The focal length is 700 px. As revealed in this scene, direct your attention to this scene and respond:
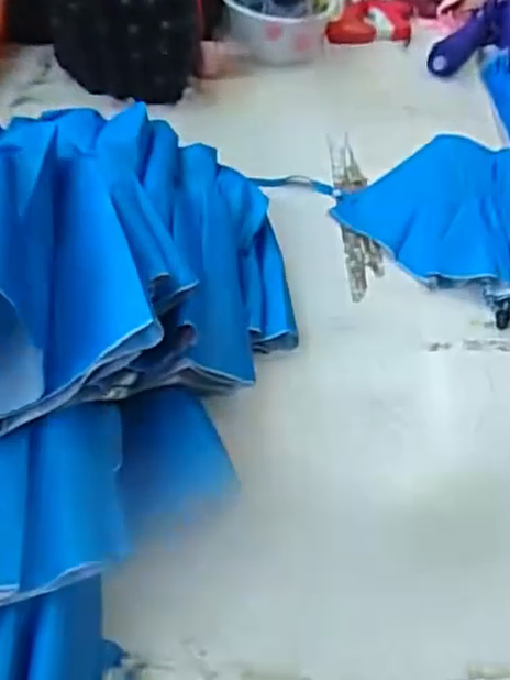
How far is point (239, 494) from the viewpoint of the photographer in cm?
58.3

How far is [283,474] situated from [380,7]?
1007 mm

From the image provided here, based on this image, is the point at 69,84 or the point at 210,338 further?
the point at 69,84

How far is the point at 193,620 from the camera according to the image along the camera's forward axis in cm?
53.1

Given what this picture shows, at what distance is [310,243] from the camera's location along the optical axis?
833 millimetres

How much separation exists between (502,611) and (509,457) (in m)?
0.147

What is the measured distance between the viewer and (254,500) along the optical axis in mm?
582

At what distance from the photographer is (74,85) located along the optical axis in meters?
1.022

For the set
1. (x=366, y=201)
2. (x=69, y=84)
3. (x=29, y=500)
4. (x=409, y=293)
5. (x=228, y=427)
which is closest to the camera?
(x=29, y=500)

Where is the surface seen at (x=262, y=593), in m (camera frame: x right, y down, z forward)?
(0.005, 0.194, 0.545)

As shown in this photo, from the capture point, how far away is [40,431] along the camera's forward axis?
0.546 metres

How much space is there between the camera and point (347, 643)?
53.9 centimetres

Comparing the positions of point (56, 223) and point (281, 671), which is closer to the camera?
point (281, 671)

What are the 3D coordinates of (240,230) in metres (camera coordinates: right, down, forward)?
(-0.017, -0.122, 0.783)

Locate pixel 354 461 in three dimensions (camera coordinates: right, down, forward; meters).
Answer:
(0.089, 0.108, 0.632)

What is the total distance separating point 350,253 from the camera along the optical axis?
83.7 centimetres

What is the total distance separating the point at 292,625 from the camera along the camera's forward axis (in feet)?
1.771

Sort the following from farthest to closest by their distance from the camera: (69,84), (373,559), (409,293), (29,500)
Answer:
(69,84), (409,293), (373,559), (29,500)

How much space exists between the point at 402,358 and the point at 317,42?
62.1 cm

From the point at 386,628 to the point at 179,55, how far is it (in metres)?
0.800

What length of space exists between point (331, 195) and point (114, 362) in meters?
0.481

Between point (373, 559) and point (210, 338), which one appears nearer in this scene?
point (373, 559)

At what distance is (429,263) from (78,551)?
1.689 feet
